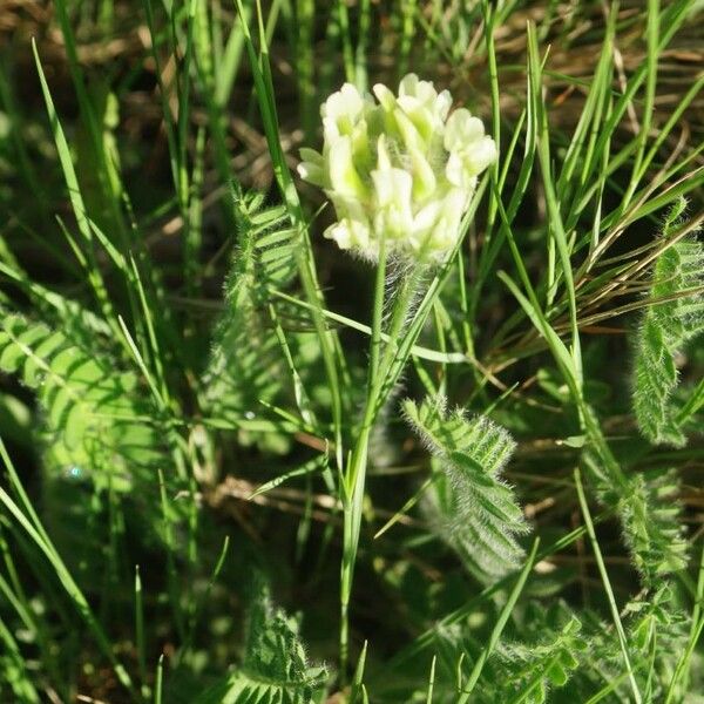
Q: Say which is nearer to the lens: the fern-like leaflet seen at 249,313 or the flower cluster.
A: The flower cluster.
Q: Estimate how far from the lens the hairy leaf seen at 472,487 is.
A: Roughly 282 mm.
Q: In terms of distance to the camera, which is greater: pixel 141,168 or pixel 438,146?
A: Pixel 141,168.
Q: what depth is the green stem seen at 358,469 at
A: Roughly 275 mm.
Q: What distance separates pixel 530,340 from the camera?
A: Roughly 315 mm.
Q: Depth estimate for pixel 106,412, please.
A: Roughly 312 mm.
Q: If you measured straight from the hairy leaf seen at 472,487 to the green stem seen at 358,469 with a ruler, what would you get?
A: Roughly 23 mm.
